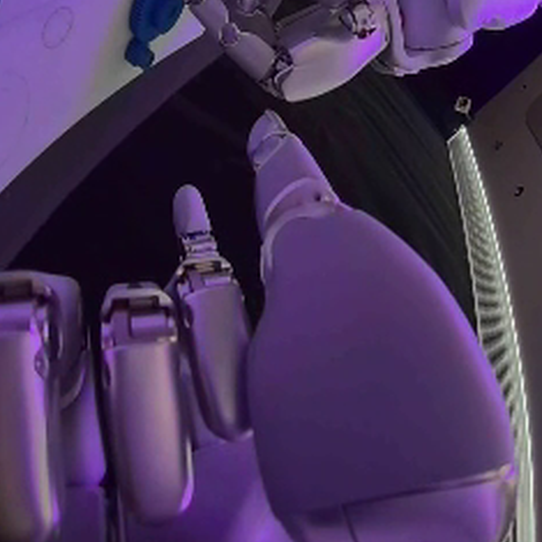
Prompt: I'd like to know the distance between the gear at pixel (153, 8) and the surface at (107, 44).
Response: The distance is about 4.3cm.

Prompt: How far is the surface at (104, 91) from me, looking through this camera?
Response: About 23.6cm from the camera.

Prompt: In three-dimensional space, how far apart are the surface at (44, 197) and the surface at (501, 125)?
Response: Best guess: 284.7cm.

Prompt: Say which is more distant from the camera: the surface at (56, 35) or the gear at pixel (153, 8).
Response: The gear at pixel (153, 8).

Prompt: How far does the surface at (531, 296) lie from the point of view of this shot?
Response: Around 133.5cm.

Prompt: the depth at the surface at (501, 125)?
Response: The surface at (501, 125) sits about 198.4cm away.

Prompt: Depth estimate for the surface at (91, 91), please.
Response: It's roughly 21.5cm from the lens.

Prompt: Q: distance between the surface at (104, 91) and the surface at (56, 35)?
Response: Roughly 10.2cm in a straight line.

